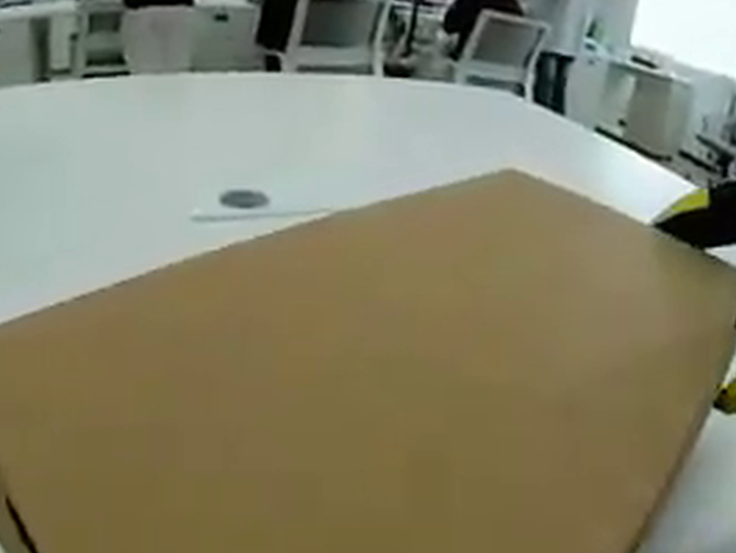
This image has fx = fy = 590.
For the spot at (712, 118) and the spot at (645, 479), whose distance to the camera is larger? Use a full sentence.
Comparing the spot at (712, 118) with the spot at (645, 479), the object at greater depth is the spot at (712, 118).
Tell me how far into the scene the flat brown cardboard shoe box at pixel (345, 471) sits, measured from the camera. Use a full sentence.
From the viewpoint of this photo, the flat brown cardboard shoe box at pixel (345, 471) is 10.7 cm away.
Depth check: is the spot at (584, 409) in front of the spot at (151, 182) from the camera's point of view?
yep
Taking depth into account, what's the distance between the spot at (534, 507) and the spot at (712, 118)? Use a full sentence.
The real-world distance between the spot at (534, 507) and the spot at (712, 118) is approximately 501.2 cm.
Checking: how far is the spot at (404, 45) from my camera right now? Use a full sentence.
The camera is separated from the spot at (404, 45) by 378.5 cm.
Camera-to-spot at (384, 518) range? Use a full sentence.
The image puts the spot at (384, 518) at a depth of 9.8 cm.
